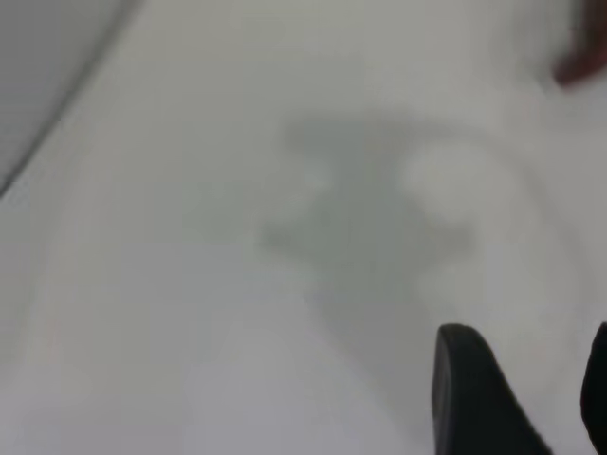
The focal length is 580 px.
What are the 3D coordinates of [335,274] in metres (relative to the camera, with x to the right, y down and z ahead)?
(0.021, 0.033, 0.477)

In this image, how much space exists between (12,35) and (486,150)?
0.334 m

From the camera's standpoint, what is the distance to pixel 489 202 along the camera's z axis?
448 millimetres

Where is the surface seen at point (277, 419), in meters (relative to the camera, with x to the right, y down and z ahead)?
(-0.028, 0.160, 0.505)

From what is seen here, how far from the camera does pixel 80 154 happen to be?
1.598 ft

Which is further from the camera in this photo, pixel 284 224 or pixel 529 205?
pixel 284 224

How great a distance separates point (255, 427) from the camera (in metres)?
0.509

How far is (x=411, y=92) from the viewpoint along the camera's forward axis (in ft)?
1.454

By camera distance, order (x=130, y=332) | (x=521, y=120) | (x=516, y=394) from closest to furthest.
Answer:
(x=521, y=120) → (x=516, y=394) → (x=130, y=332)

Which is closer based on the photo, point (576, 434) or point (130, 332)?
point (576, 434)

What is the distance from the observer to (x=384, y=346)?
48.0cm

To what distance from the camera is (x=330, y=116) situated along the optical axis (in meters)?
0.456

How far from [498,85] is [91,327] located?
390 mm

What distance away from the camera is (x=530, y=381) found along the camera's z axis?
46.5 centimetres

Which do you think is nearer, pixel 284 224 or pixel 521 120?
pixel 521 120

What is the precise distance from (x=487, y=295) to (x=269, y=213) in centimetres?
18.5

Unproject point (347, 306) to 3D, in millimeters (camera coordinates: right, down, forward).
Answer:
(31, 60, 480)

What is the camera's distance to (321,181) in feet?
1.529

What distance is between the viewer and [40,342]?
1.714 ft

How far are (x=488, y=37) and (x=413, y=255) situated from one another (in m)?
0.172

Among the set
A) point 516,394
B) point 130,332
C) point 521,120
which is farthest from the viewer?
point 130,332

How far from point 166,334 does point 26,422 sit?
0.530ft

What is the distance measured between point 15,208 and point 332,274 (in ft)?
0.917
